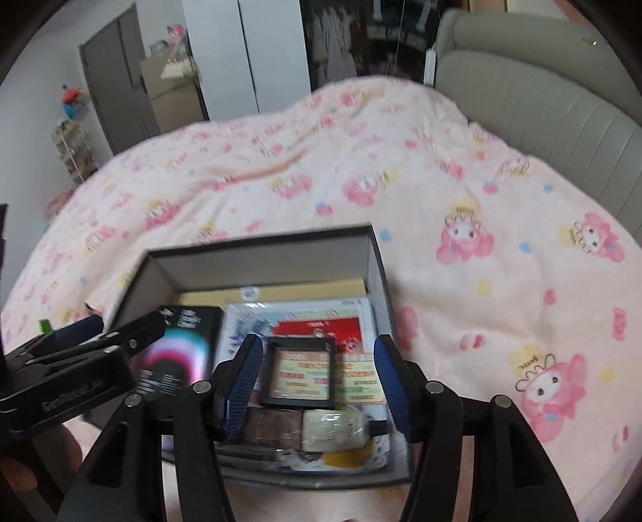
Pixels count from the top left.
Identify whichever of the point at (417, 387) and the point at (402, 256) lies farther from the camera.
the point at (402, 256)
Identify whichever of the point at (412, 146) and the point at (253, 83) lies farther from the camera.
the point at (253, 83)
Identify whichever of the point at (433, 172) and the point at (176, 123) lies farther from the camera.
the point at (176, 123)
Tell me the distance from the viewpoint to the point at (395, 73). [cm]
about 120.3 cm
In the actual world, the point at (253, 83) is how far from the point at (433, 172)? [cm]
about 156.7 cm
